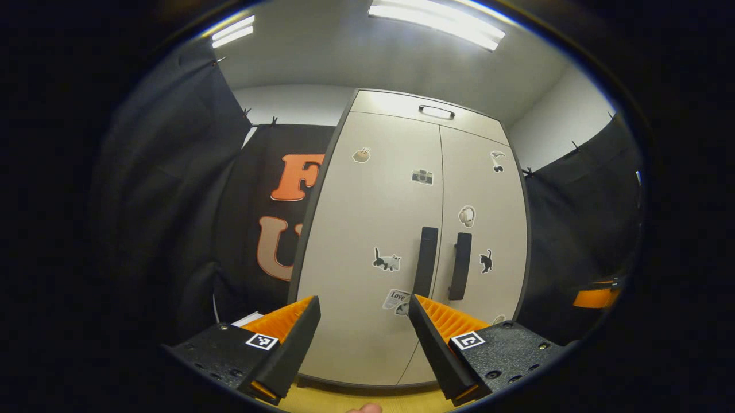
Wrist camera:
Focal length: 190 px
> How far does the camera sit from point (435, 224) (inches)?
13.5
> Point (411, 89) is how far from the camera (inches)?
65.7
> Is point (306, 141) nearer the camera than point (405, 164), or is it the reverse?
point (405, 164)
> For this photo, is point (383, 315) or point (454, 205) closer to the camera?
point (383, 315)
